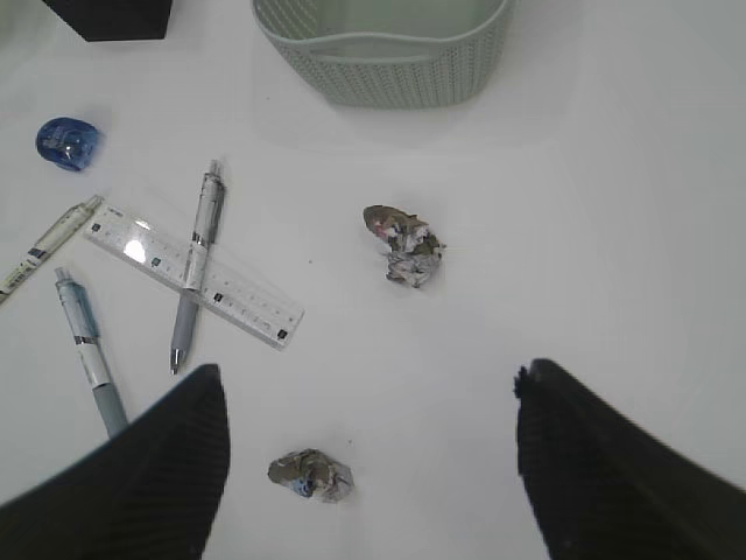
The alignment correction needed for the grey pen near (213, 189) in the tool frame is 10 centimeters to the left and 5 centimeters down.
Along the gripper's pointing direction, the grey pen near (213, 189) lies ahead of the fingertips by 29 centimeters.
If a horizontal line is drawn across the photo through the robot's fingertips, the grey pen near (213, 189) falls above it.
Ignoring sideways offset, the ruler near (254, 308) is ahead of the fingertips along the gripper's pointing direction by 23 centimeters.
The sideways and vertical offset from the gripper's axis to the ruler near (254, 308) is 7 centimeters to the left and 11 centimeters down.
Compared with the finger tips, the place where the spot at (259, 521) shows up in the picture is lower.
